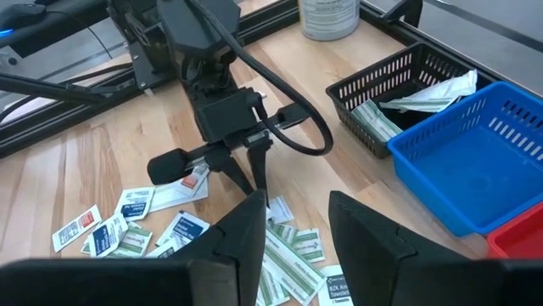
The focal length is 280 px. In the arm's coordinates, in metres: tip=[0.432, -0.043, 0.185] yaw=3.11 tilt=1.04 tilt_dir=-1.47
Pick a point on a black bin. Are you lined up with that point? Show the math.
Black bin: at (419, 67)
Going straight down, the gripper lands at: (326, 297)
Gap right in the image ≈ 0.160 m
Gap up in the image ≈ 0.273 m
Image right, in the arm's axes = (cos(yaw), sin(yaw)) = (cos(3.11), sin(3.11)) = (-1.000, 0.032)
Image up, in the arm's axes = (-sin(yaw), cos(yaw)) = (-0.032, -1.000)
Move = gap right × image right + gap up × image up = 0.160 × (-1.000, 0.032) + 0.273 × (-0.032, -1.000) = (-0.169, -0.268) m
Target = tip + move = (0.432, -0.043) + (-0.169, -0.268) = (0.263, -0.311) m
Distance to move = √((-0.169)² + (-0.268)²) = 0.317 m
Lined up (within 0.02 m)? 0.317 ≥ 0.02, so no
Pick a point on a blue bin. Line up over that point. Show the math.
Blue bin: at (468, 154)
Going straight down, the gripper lands at: (326, 297)
Gap right in the image ≈ 0.177 m
Gap up in the image ≈ 0.139 m
Image right, in the arm's axes = (cos(yaw), sin(yaw)) = (cos(3.11), sin(3.11)) = (-1.000, 0.032)
Image up, in the arm's axes = (-sin(yaw), cos(yaw)) = (-0.032, -1.000)
Move = gap right × image right + gap up × image up = 0.177 × (-1.000, 0.032) + 0.139 × (-0.032, -1.000) = (-0.181, -0.133) m
Target = tip + move = (0.432, -0.043) + (-0.181, -0.133) = (0.251, -0.176) m
Distance to move = √((-0.181)² + (-0.133)²) = 0.225 m
Lined up before moving (within 0.02 m)? 0.225 ≥ 0.02, so no
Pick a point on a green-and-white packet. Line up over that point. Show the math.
Green-and-white packet: at (302, 280)
Going straight down, the gripper lands at: (326, 297)
Gap right in the image ≈ -0.022 m
Gap up in the image ≈ 0.016 m
Image right, in the arm's axes = (cos(yaw), sin(yaw)) = (cos(3.11), sin(3.11)) = (-1.000, 0.032)
Image up, in the arm's axes = (-sin(yaw), cos(yaw)) = (-0.032, -1.000)
Move = gap right × image right + gap up × image up = -0.022 × (-1.000, 0.032) + 0.016 × (-0.032, -1.000) = (0.021, -0.017) m
Target = tip + move = (0.432, -0.043) + (0.021, -0.017) = (0.453, -0.060) m
Distance to move = √(0.021² + (-0.017)²) = 0.027 m
Lined up before moving (within 0.02 m)? 0.027 ≥ 0.02, so no
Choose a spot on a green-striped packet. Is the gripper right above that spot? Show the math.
Green-striped packet: at (306, 242)
Going straight down, the gripper lands at: (326, 297)
Gap right in the image ≈ -0.015 m
Gap up in the image ≈ 0.054 m
Image right, in the arm's axes = (cos(yaw), sin(yaw)) = (cos(3.11), sin(3.11)) = (-1.000, 0.032)
Image up, in the arm's axes = (-sin(yaw), cos(yaw)) = (-0.032, -1.000)
Move = gap right × image right + gap up × image up = -0.015 × (-1.000, 0.032) + 0.054 × (-0.032, -1.000) = (0.013, -0.054) m
Target = tip + move = (0.432, -0.043) + (0.013, -0.054) = (0.445, -0.097) m
Distance to move = √(0.013² + (-0.054)²) = 0.056 m
Lined up (within 0.02 m)? 0.056 ≥ 0.02, so no
